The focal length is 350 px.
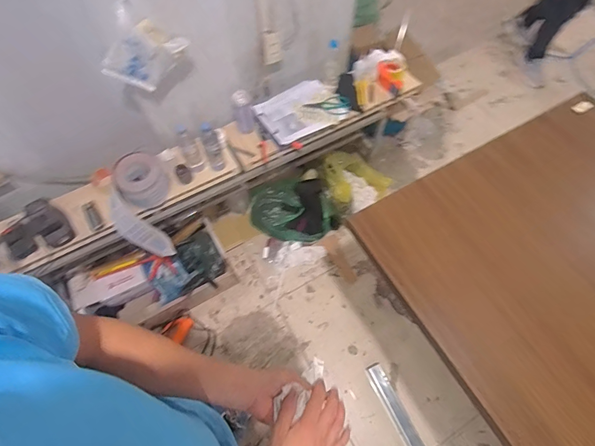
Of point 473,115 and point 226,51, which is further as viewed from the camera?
point 473,115

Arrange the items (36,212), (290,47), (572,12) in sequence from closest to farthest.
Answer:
1. (36,212)
2. (290,47)
3. (572,12)

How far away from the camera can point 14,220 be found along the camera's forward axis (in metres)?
1.17

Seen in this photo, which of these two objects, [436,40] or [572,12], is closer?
[572,12]

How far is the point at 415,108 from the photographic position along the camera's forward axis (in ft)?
5.17

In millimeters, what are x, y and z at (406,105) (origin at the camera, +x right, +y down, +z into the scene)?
(495, -533, 1570)

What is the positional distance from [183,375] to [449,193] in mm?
653

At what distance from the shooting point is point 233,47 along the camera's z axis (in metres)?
1.18

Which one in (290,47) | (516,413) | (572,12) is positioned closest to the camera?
(516,413)

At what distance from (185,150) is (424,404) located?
1.30m

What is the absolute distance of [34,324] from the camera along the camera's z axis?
0.32 m

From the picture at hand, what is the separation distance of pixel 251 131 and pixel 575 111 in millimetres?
978

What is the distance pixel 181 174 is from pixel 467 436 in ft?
4.66

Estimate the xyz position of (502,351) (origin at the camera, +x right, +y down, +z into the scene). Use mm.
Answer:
(421, 265, 712)

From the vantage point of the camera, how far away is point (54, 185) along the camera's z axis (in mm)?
1407

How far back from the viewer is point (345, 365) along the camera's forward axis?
1.43 m

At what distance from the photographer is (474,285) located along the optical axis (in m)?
0.77

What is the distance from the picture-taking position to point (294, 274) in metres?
1.59

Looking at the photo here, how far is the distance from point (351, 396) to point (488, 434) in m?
0.51

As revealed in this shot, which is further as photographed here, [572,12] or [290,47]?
[572,12]

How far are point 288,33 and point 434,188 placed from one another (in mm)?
835

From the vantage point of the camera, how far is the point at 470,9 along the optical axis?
2109 millimetres

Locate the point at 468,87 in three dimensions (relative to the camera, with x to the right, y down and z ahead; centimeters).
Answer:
(94.5, -75.2, 191.5)
